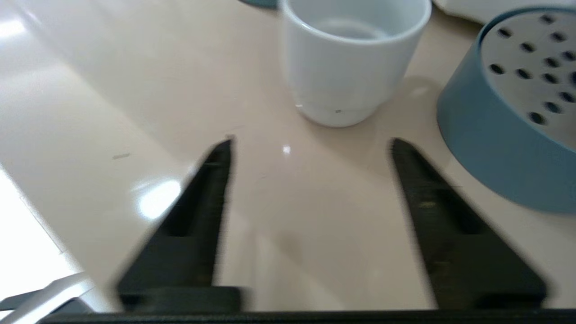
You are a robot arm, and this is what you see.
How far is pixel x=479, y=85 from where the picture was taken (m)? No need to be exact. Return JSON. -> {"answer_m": 0.15}
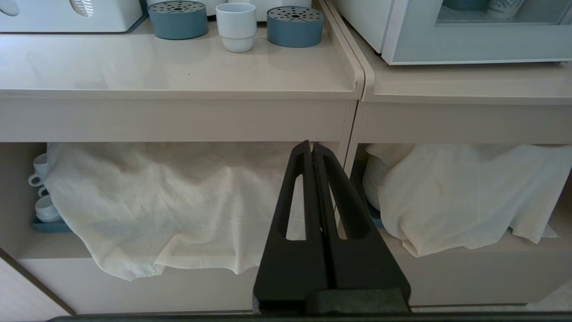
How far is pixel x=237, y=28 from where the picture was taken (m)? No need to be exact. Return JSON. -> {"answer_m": 0.52}
